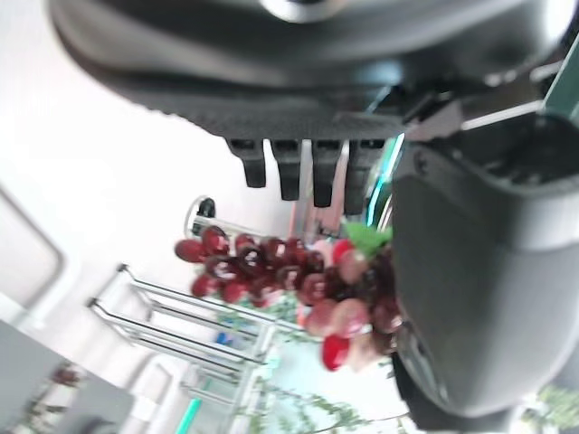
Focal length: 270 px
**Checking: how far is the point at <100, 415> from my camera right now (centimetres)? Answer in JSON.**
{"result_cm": 59.6}

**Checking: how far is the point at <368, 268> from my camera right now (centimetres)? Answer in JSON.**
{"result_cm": 16.6}

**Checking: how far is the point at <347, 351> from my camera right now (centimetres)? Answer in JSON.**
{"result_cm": 15.9}

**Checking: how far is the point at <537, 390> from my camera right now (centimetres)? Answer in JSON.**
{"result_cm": 9.7}

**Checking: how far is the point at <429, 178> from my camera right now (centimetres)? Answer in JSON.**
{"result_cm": 6.3}

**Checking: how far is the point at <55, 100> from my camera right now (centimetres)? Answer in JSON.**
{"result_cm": 71.8}

